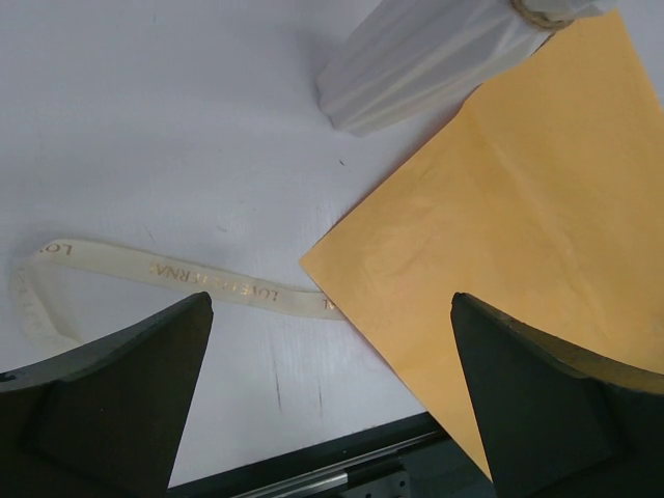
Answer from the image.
which is nearer, the point at 525,329 or the point at 155,117
Answer in JSON.
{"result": "point at 525,329"}
Which lies at a shorter distance from the camera: the point at 39,19 or the point at 550,258? Answer in JSON.
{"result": "point at 39,19"}
Depth order question: does the point at 36,309 come after the point at 600,382 going away from the camera? Answer in JSON.
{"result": true}
Please tell me the depth of the point at 281,215 as seen from the camera. Report lengths in millimeters. Answer in JSON.
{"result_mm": 363}
Taking depth into account, what's the distance between the point at 600,382 and the point at 155,117? Report lengths in millimeters. Answer in JSON.
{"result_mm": 342}
Report the point-to-point distance between the point at 36,309 and the point at 39,19. Report lengths in millimeters. Answer in JSON.
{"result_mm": 211}
Determine the distance from the point at 550,258 to the point at 281,215. Report lengths in millimeters. Answer in JSON.
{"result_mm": 330}
